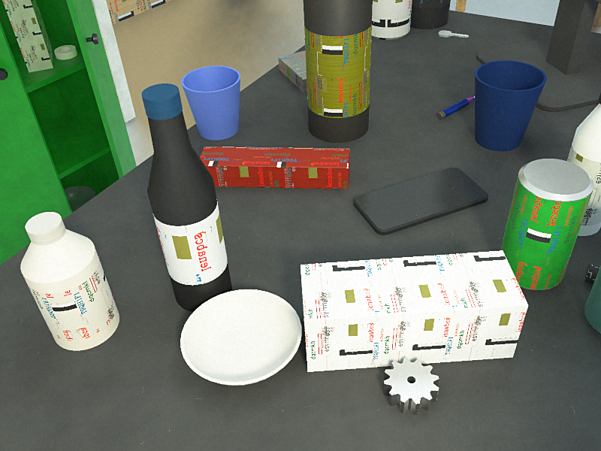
### How far is the can at (545, 221) from where the picture was taken, in mm? No need to be exact. Format: JSON
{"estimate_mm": 541}

### Is the camera closer to the bottle at (184, 204) than to the box at (278, 167)? Format: JSON
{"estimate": true}

### In three-dimensional space, how far apart are the box at (278, 167) and the bottle at (184, 204), in mm? No need to be exact. Format: JSON
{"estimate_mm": 243}

### Estimate how far from the lens the bowl at (241, 337) is. In mm, please. No need to be exact. Format: JSON
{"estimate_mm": 567}

### Need the closer of the point at (327, 296) and the point at (96, 149) to the camera. Format: JSON
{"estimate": "point at (327, 296)"}

### distance camera the point at (67, 324)
In mm, please. No need to be exact. Format: JSON
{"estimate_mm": 544}

### What's the z-distance of the point at (307, 291) from the camera, in mm? No need to be exact. Format: JSON
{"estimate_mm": 516}

